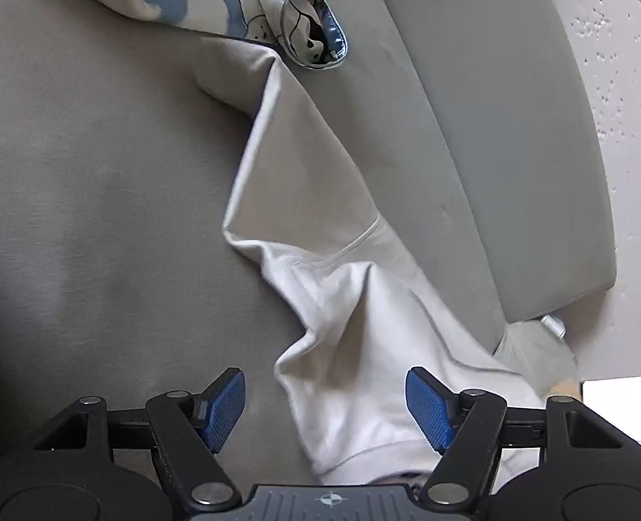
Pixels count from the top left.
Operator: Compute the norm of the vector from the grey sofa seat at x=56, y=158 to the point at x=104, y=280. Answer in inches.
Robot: 2.0 in
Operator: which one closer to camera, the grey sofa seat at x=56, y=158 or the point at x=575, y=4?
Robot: The grey sofa seat at x=56, y=158 sits closer.
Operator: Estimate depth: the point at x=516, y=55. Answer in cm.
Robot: Maybe 53.4 cm.
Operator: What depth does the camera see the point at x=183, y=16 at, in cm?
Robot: The point at x=183, y=16 sits about 17.9 cm away.
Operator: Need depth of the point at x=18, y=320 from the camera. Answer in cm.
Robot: About 10.6 cm from the camera.
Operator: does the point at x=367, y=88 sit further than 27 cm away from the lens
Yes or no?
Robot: Yes.
